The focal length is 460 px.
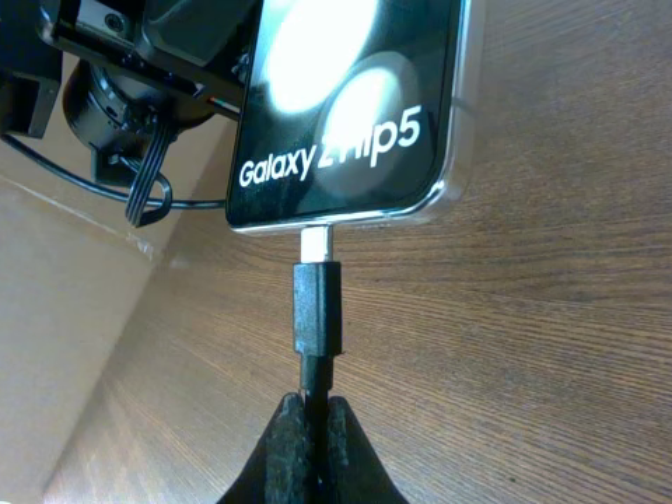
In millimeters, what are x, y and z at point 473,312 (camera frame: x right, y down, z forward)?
(70, 31, 234)

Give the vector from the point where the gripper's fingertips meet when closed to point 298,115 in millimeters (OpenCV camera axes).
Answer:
(-5, -65, 7)

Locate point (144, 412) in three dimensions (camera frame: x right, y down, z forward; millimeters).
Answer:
(-210, 176, 491)

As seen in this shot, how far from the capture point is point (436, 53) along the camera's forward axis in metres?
0.078

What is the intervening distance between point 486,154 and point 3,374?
0.686 meters

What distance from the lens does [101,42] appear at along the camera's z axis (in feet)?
0.480

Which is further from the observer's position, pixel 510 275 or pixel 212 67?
pixel 510 275

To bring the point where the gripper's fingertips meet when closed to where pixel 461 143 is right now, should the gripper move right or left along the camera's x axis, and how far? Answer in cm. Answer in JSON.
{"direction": "right", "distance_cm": 2.3}

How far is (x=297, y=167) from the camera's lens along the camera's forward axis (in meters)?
0.098

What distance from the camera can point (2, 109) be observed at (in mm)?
191

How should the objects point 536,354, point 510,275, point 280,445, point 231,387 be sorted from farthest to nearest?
point 231,387, point 510,275, point 536,354, point 280,445

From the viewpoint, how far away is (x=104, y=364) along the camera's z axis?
677 mm

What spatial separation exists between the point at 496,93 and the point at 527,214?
10.6cm

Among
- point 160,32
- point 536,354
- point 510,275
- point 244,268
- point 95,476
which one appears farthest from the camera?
point 95,476

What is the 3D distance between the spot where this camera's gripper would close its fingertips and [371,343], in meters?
0.187

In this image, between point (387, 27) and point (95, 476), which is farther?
point (95, 476)

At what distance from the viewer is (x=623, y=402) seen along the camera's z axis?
0.550ft

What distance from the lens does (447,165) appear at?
0.073 meters

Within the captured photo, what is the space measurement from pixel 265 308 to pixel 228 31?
0.288 m

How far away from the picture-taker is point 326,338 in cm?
8.7

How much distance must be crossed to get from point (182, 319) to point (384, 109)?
496 millimetres

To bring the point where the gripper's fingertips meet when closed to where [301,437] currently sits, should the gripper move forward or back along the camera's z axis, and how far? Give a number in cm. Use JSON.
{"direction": "back", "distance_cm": 2.2}

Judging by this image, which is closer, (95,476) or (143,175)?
(143,175)

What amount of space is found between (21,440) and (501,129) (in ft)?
2.406

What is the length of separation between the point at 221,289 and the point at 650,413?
0.400m

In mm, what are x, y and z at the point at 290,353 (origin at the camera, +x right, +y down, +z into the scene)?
(-34, 75, 337)

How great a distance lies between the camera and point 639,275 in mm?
184
